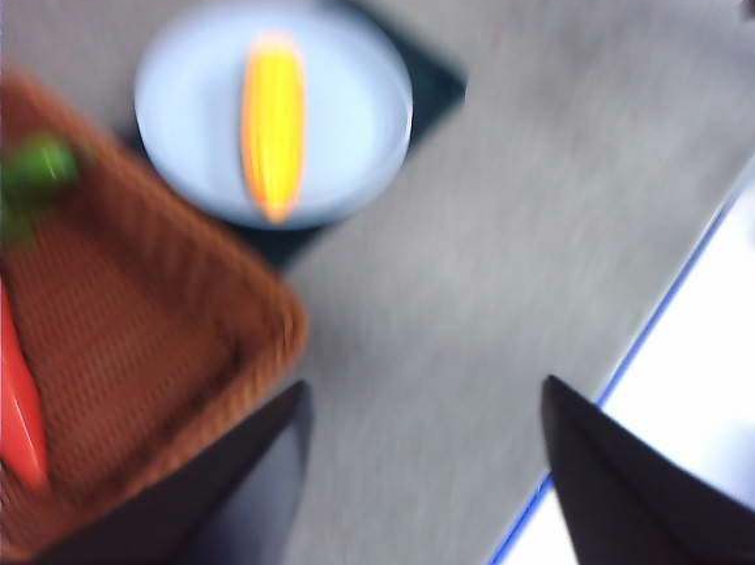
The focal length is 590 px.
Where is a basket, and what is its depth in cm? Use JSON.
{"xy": [158, 330], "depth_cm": 39.1}
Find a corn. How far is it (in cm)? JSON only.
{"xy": [274, 89], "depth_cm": 46.5}
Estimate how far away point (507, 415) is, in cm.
41.7
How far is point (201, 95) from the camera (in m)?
0.48
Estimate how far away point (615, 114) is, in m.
0.55
